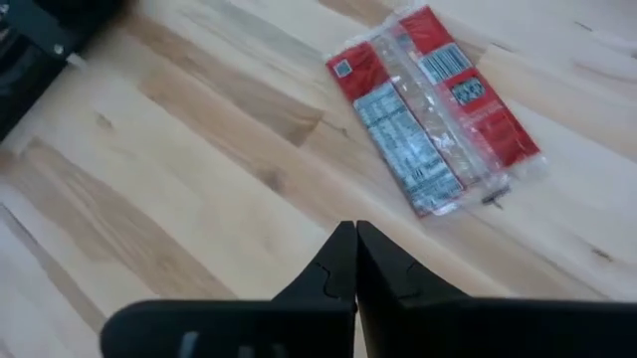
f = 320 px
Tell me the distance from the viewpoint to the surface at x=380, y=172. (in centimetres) Approximately 26.5 cm.
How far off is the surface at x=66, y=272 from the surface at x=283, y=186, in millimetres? Approximately 225 mm.
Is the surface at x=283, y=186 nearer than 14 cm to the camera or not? Nope.
